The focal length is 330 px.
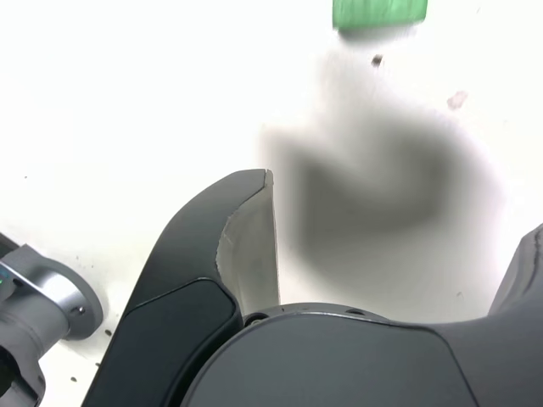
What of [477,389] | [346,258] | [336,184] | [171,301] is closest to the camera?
[477,389]

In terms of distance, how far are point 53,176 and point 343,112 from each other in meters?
0.248

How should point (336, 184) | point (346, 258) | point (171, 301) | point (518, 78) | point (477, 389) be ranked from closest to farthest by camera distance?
point (477, 389)
point (171, 301)
point (518, 78)
point (336, 184)
point (346, 258)

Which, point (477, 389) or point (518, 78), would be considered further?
point (518, 78)

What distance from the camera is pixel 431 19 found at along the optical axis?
170mm

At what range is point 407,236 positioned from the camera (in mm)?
227

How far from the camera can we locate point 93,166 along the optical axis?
26.8 cm

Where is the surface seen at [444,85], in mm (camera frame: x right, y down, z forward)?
(97, -66, 182)

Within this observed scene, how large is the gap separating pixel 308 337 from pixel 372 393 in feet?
0.044

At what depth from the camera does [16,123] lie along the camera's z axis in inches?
10.54

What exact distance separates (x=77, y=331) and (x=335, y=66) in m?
0.359

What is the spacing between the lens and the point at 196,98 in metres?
0.221

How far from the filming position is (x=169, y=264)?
80 mm

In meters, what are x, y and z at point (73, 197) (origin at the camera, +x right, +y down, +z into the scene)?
(-0.172, -0.005, 0.289)

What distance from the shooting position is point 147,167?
0.838 feet

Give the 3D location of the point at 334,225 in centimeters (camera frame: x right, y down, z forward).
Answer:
(4.7, 1.6, 23.8)

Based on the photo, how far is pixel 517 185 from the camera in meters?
0.195

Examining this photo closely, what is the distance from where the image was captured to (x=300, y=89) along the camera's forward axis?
202mm

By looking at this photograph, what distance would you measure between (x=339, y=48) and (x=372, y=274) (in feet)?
0.518

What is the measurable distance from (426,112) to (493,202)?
0.236 feet

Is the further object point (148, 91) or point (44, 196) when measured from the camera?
point (44, 196)

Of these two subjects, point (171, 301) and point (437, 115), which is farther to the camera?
point (437, 115)

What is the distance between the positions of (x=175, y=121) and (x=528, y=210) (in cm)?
23.5
